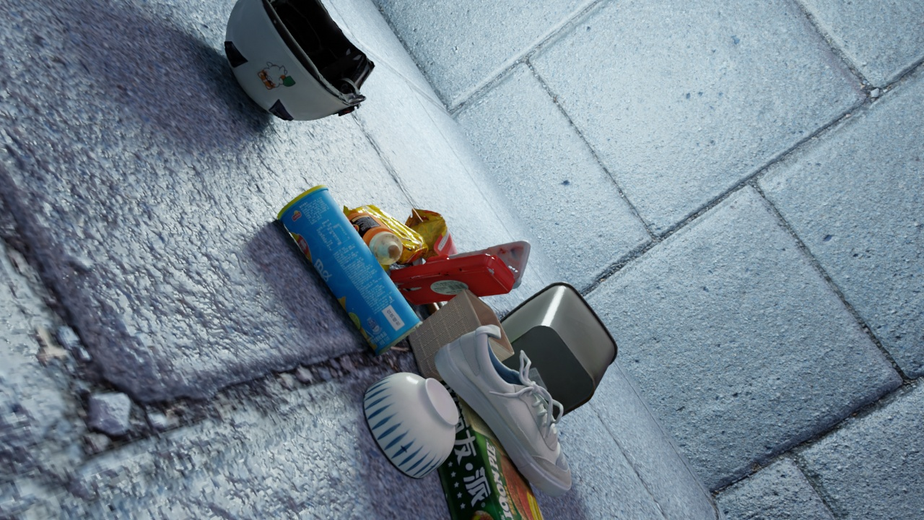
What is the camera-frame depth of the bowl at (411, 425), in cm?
73.0
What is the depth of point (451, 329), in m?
0.88
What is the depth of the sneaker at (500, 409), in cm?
80.6
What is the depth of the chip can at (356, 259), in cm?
81.0
